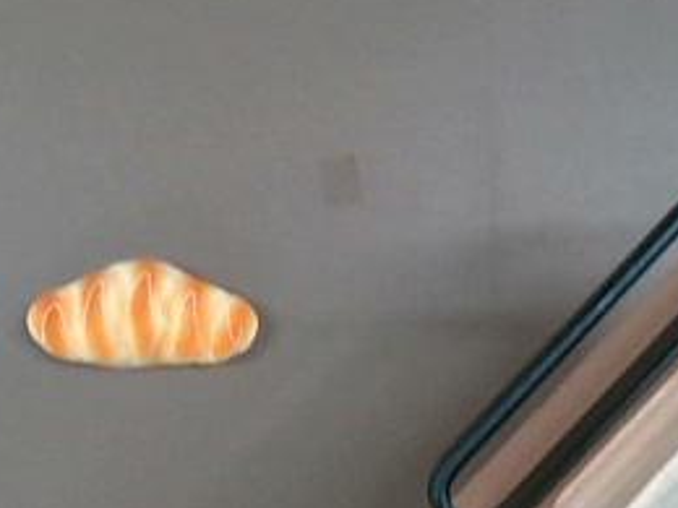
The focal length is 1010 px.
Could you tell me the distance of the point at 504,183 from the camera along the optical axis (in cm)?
63.6

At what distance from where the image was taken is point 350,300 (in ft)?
2.057

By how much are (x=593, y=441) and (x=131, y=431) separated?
0.343 meters

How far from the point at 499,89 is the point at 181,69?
193 mm

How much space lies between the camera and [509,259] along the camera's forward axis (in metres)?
0.633

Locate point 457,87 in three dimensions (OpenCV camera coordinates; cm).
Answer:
(7.1, -9.9, 63.9)

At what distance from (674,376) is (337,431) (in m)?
0.307

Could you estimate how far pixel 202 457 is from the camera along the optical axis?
0.617 m

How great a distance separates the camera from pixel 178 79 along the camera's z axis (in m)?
0.633

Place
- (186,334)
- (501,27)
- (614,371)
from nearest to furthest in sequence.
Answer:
(614,371) < (186,334) < (501,27)

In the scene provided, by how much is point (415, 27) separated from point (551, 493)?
366 mm

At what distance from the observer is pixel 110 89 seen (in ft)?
2.069

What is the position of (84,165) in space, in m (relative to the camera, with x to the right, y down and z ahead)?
(-0.155, -0.053, 0.627)

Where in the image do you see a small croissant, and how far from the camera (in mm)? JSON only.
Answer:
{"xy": [142, 316], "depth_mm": 600}

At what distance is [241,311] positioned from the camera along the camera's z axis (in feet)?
2.002

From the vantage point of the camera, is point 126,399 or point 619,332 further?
point 126,399

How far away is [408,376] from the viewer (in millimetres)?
625
